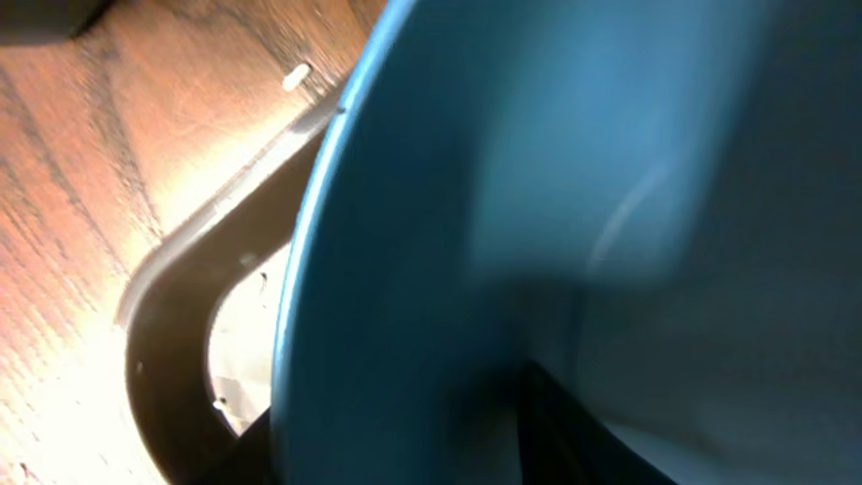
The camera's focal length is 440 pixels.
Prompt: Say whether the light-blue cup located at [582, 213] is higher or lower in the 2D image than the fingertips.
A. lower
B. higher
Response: B. higher

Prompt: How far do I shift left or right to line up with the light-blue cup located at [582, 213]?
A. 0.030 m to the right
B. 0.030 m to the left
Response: A. 0.030 m to the right

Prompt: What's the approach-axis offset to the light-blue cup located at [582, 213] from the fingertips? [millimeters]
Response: 6 mm

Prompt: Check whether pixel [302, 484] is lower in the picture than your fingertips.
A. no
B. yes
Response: B. yes

